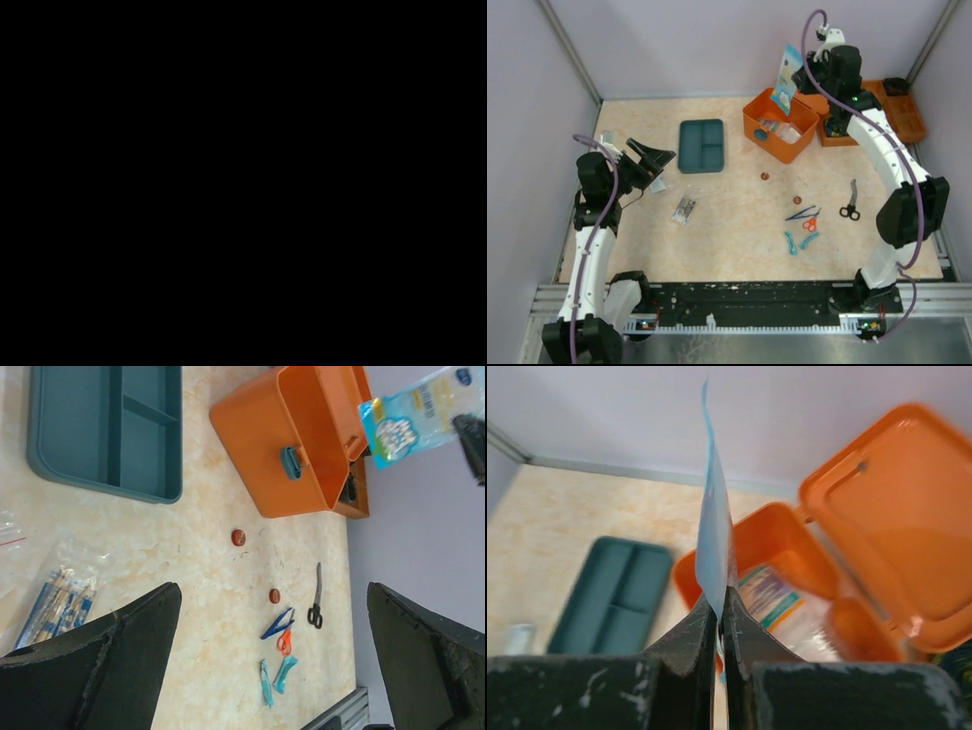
* **the pouch at <438, 408> lateral displacement:** 209mm to the right
* **camera range to the pouch at <438, 408>:** 408mm
